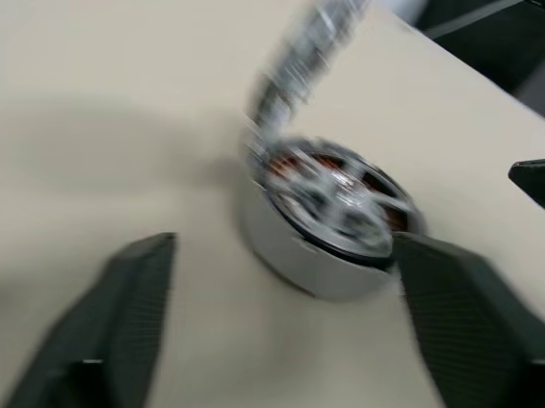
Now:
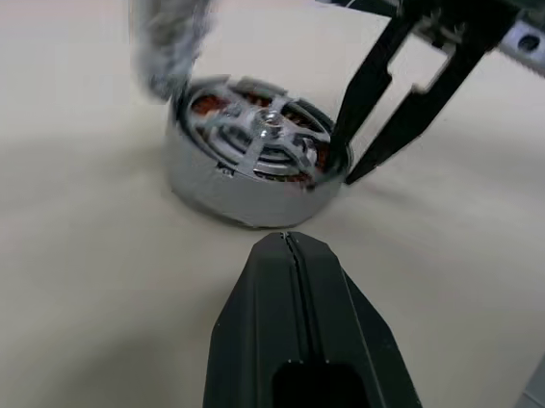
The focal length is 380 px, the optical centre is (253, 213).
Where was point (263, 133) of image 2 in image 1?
[349, 205]
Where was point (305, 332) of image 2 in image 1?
on the gripper
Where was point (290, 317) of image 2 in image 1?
on the gripper
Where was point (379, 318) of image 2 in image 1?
on the gripper
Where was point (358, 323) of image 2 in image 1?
on the gripper
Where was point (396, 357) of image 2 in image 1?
on the gripper
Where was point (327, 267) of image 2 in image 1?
on the gripper
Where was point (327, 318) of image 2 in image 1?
on the gripper
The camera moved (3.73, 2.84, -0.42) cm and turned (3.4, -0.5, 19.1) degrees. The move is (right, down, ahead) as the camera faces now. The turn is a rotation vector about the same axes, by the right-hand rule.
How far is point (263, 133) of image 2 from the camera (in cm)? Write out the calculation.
Same point in image 1: (349, 205)
Lens distortion: small
Without the rotation = (349, 205) rotated by (-3.4, 0.5, -19.1) degrees = (348, 196)
Disparity in x = 348 - 263 = 85 px
Pixels from centre = 348 - 253 = 95 px
Depth = (focal length * move right - pixels from centre * move ahead) / disparity = (380 * 3.73 - 95 * (-0.42)) / 85 = (1417.4 - (-39.9)) / 85 = 1457.3 / 85 = 17.1 cm
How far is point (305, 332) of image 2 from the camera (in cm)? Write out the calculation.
Same point in image 1: it moves with the camera, so can't triangulate
Estimated depth ~ 6.0 cm
